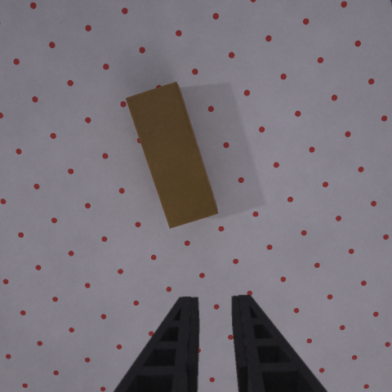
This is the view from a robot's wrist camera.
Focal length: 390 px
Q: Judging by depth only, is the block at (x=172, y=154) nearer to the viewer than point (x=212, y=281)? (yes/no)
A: yes
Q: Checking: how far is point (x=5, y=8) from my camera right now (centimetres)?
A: Point (x=5, y=8) sits about 24 centimetres away.
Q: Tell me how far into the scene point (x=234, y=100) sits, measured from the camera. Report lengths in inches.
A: That's 10 inches.
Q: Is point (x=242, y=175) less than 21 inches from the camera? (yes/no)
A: yes
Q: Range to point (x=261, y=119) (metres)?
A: Around 0.25 metres.
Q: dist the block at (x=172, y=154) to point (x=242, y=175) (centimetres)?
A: About 6 centimetres, straight-line.
